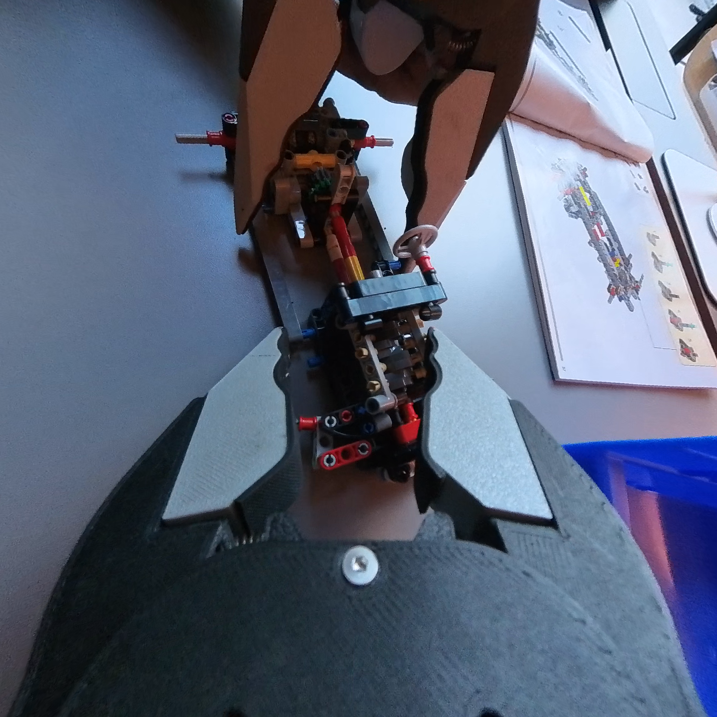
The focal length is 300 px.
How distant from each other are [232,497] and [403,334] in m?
0.104

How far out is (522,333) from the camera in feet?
0.721

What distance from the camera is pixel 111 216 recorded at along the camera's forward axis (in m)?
0.152

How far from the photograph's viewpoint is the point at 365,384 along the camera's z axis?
140 mm

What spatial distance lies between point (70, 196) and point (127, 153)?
3.9 cm

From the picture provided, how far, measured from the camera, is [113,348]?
0.137m

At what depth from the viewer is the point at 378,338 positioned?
0.470 feet

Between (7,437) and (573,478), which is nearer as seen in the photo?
(573,478)

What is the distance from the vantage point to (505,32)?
119 millimetres

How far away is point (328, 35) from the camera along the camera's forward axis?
112 millimetres

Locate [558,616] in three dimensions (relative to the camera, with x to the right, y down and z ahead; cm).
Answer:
(2.9, 3.8, 4.4)

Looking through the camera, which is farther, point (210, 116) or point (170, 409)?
point (210, 116)

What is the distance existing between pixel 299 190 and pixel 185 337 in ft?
0.333

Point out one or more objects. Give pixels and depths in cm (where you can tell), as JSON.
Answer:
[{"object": "open instruction booklet", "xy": [605, 240], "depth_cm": 27.9}, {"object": "small grey steering wheel", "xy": [415, 236], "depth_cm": 14.9}, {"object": "grey side rail", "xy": [283, 295], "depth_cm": 16.4}, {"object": "engine block", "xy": [391, 360], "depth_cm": 14.1}, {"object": "red axle stub", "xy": [306, 421], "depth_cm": 13.6}, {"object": "blue bin", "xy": [659, 485]}]

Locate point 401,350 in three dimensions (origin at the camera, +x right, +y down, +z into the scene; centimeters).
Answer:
(2.1, -0.4, 14.4)

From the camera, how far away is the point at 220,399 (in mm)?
90

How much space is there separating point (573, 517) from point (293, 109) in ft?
0.540
